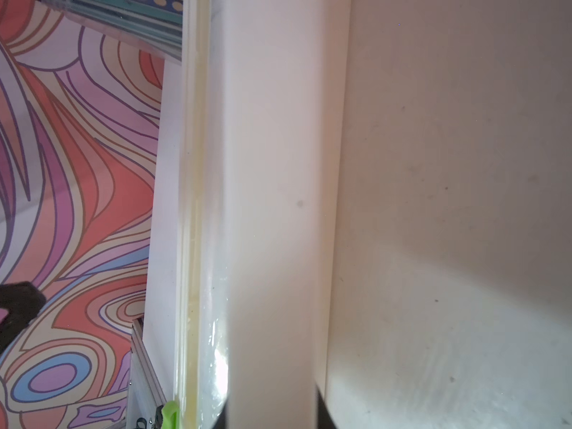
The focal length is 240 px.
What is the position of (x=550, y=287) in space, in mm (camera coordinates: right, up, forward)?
(108, -28, 102)

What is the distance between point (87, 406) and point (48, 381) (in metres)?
0.115

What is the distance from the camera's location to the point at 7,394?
43.7 cm

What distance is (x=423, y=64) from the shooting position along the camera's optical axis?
5.31 inches

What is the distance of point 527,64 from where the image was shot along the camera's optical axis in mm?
107

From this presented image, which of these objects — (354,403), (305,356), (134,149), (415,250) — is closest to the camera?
(305,356)

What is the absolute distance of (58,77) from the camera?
1.191 feet

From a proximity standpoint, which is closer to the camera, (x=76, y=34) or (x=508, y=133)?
(x=508, y=133)

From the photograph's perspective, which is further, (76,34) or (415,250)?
(76,34)

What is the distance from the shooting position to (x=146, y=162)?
1.537ft

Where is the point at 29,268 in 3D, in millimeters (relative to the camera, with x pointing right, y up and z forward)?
(-449, -88, 404)

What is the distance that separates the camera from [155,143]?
0.469 meters

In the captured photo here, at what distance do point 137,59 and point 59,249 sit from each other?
0.351 meters

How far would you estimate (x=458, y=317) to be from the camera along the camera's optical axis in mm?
123

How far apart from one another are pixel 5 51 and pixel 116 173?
19.9cm

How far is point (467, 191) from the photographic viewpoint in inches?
4.75

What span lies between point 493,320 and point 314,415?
94mm
